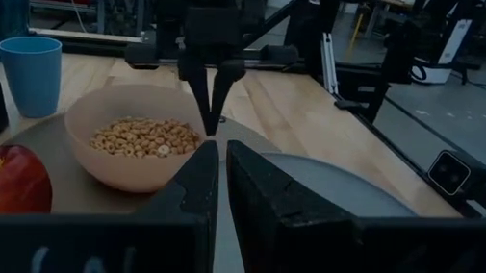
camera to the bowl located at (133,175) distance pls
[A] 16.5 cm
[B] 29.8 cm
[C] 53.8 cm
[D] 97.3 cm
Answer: [B] 29.8 cm
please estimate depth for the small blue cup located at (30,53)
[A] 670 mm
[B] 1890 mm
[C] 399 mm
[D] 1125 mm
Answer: [C] 399 mm
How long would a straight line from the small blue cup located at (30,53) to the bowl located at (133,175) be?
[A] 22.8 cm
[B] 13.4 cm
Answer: [A] 22.8 cm
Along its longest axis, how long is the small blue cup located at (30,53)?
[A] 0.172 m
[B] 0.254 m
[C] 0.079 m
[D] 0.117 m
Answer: [D] 0.117 m
